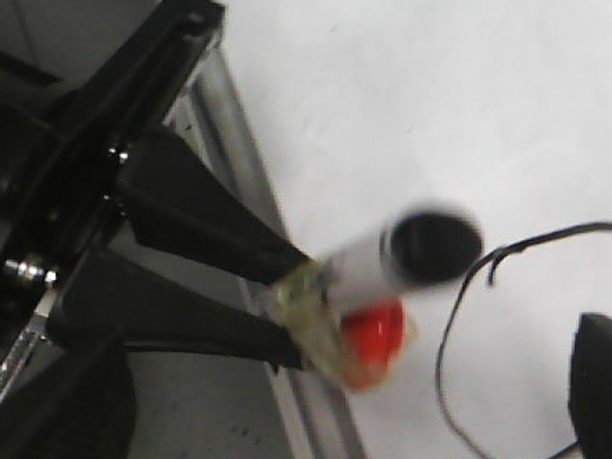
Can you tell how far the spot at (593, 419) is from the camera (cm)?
10.6 centimeters.
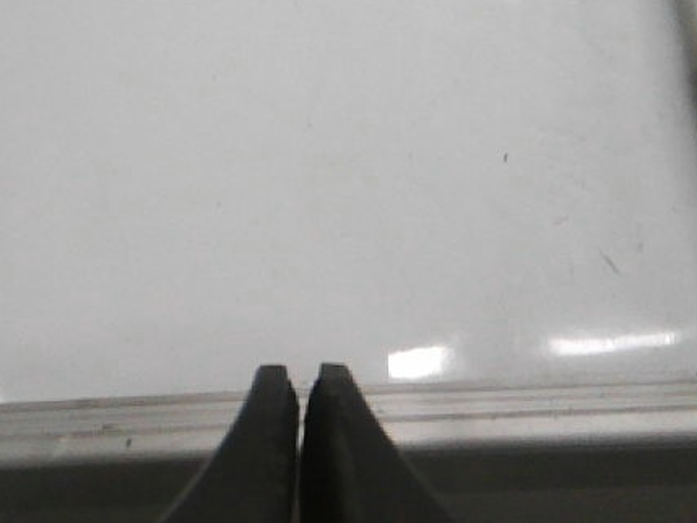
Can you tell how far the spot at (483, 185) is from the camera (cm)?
25.9 centimeters.
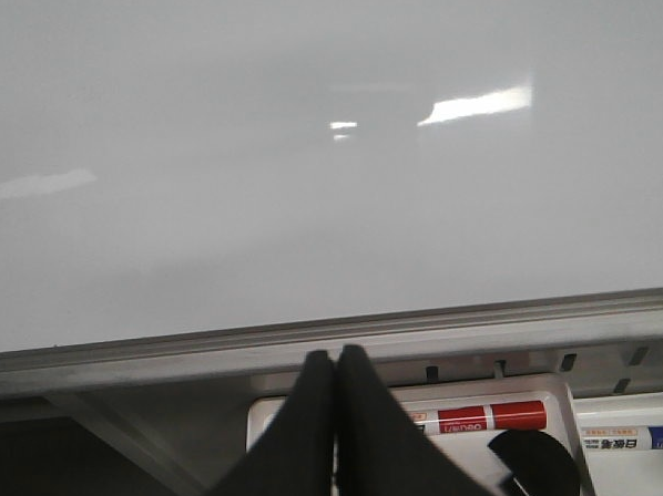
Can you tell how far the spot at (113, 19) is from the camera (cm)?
19.4 centimeters.
